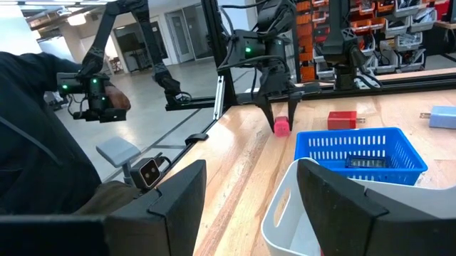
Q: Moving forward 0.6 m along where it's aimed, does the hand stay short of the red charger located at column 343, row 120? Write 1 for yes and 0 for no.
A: 0
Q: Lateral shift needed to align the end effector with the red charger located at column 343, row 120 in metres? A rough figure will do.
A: 0.22 right
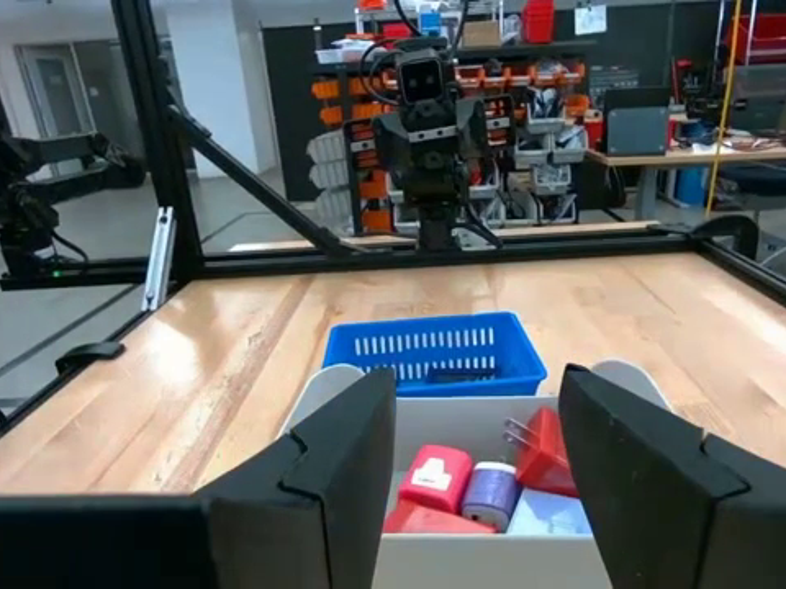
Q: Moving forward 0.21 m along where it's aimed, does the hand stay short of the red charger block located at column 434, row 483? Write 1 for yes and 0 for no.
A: 0
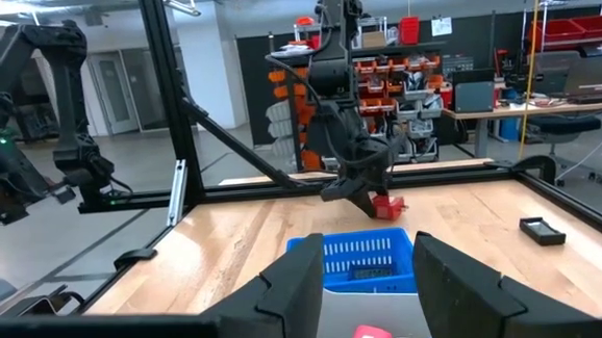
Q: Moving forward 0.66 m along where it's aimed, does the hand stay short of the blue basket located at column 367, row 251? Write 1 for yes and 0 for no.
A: 0
